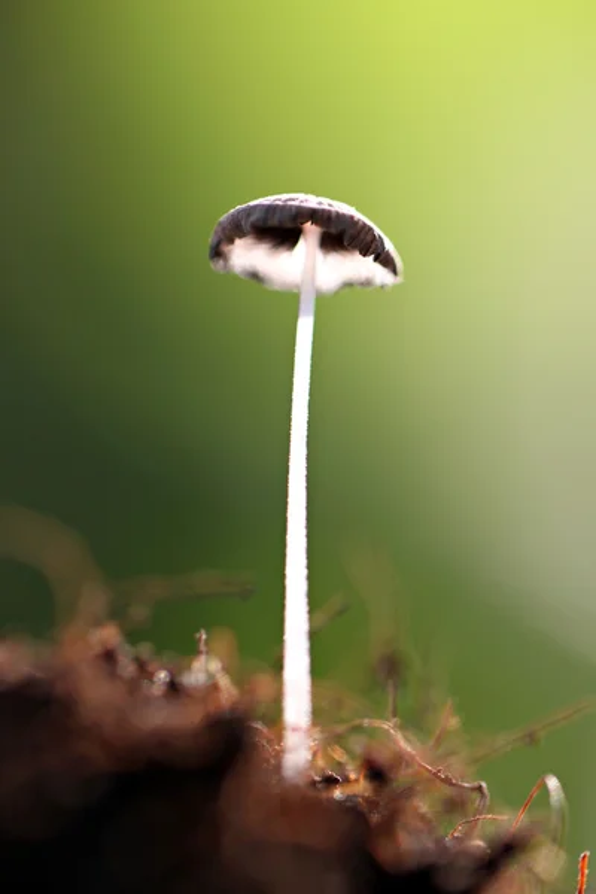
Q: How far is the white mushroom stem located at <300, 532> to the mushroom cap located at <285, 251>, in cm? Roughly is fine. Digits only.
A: 4
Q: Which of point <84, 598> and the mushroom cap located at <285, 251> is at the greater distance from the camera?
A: mushroom cap located at <285, 251>
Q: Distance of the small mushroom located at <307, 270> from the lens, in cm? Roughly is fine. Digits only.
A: 12
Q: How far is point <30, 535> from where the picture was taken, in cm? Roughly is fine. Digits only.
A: 10
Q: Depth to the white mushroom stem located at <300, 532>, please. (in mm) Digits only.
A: 101
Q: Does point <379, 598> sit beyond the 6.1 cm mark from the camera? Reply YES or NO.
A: YES.
